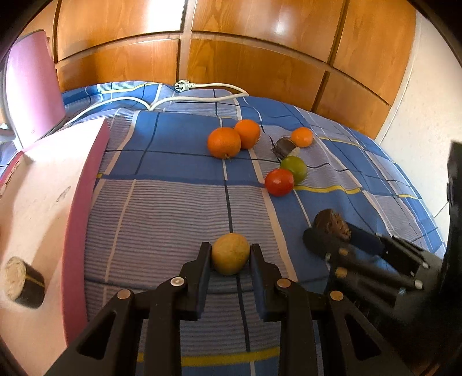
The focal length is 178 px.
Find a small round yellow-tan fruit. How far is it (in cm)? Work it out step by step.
Position in the image: (230, 254)
Edges: (211, 254), (249, 254)
Size in the image = 249 - 211 = 38 px
Actual size ≈ 2.4 cm
Distance from the camera = focal length · actual size / size in the image = 178 · 2.4 / 38 = 11.2 cm
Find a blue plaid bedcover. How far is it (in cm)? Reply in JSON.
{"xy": [162, 220], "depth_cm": 13.6}
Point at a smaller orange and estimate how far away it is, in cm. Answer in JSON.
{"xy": [302, 136], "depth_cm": 25.3}
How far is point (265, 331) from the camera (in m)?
0.09
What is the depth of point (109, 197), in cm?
13.9
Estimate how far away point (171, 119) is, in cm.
23.4
